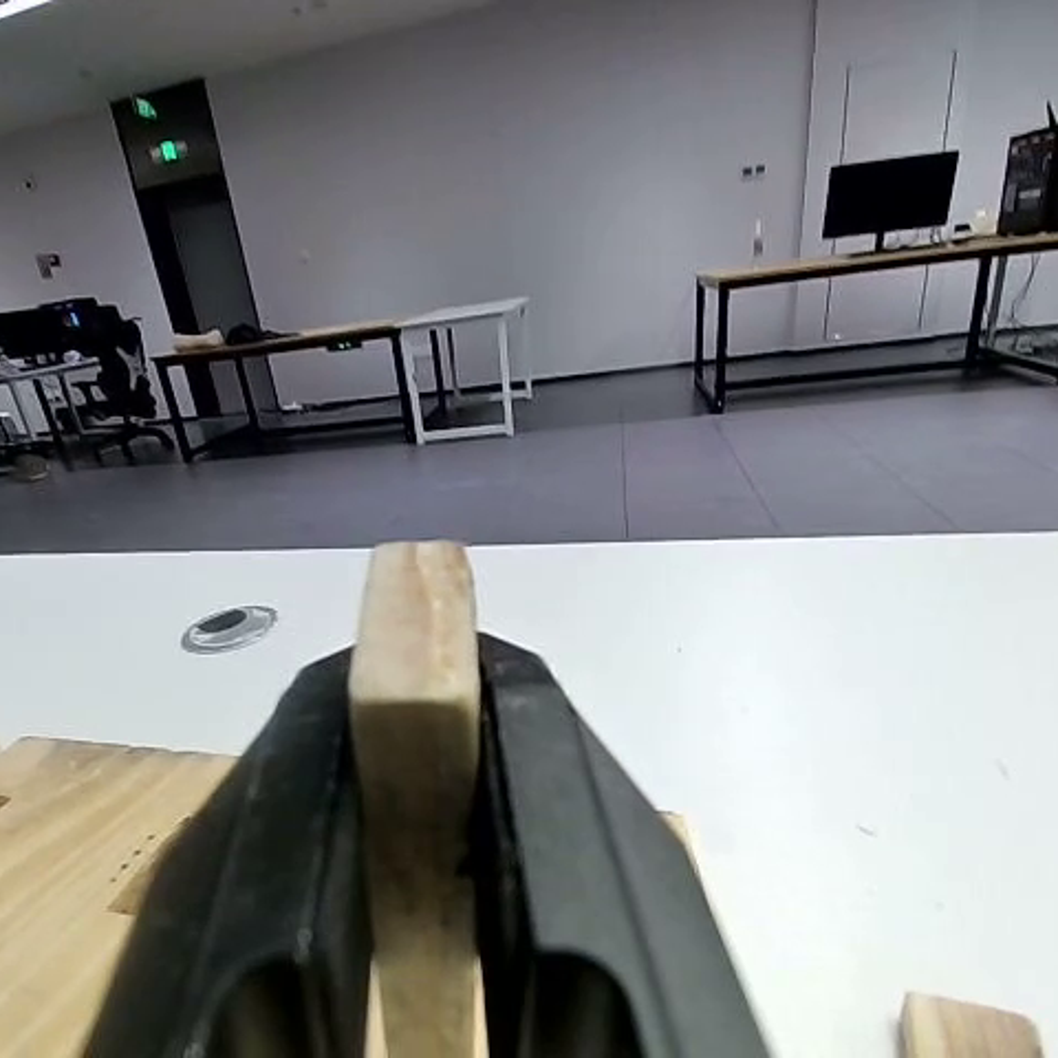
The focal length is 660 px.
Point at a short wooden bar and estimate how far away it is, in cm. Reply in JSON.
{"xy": [415, 684], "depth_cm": 6.4}
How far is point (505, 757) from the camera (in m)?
0.06
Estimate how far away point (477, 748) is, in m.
0.07
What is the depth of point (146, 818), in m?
0.18
